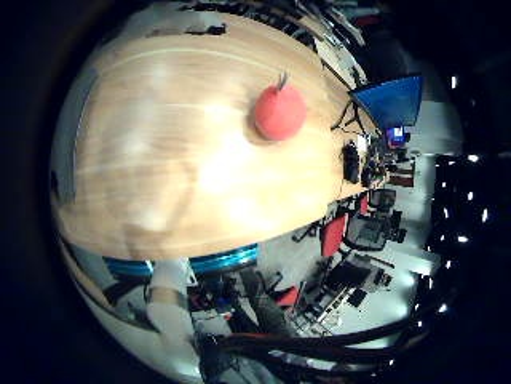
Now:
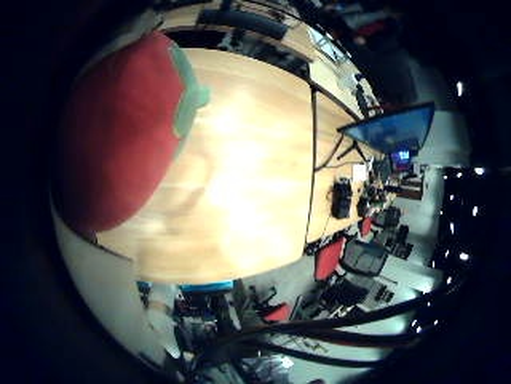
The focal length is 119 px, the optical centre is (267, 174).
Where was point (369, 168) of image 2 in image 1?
[368, 143]
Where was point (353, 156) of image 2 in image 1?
[355, 126]
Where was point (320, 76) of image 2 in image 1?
[325, 53]
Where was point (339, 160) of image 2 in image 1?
[346, 126]
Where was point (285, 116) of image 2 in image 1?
[306, 74]
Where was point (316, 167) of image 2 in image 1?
[330, 127]
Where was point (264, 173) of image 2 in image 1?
hidden
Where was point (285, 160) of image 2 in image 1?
[310, 109]
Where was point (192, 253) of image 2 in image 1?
[219, 201]
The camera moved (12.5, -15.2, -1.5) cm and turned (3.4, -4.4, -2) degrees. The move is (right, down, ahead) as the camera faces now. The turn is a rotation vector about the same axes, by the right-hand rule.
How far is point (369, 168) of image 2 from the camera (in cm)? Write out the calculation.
Same point in image 1: (368, 143)
Lens distortion: too large to triangulate
Depth: about 79.8 cm
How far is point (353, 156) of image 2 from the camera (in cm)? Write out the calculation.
Same point in image 1: (355, 126)
Lens distortion: too large to triangulate
Depth: about 66.9 cm
